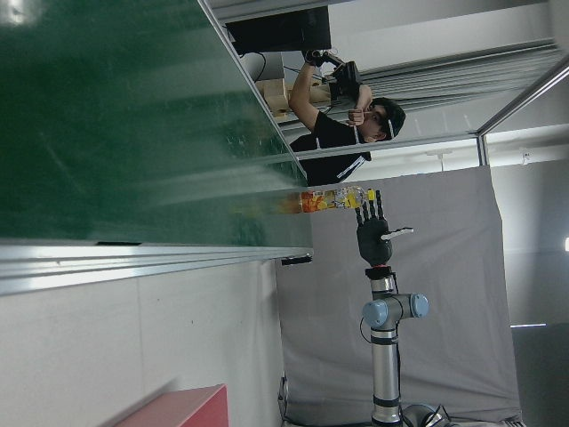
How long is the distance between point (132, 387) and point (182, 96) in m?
0.45

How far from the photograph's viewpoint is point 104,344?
535mm

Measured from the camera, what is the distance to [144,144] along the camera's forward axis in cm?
26.1

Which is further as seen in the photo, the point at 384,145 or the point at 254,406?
the point at 384,145

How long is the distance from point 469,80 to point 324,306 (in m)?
2.05

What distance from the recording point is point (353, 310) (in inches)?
67.89

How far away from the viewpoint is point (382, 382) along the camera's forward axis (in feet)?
4.04

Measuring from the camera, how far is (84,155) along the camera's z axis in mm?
197

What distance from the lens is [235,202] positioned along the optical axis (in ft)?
1.58

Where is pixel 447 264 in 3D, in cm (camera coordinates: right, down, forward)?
(66.6, 21.2, 168.9)

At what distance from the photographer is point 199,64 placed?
15.46 inches

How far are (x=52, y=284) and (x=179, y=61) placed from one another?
0.23 metres

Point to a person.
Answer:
[342,143]

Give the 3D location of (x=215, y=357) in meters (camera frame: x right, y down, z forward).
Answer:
(-0.162, 0.332, 0.947)

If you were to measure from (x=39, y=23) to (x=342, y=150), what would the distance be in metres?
1.68

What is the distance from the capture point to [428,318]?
5.524 ft

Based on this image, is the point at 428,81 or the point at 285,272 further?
the point at 428,81

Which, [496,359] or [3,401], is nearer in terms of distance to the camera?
[3,401]
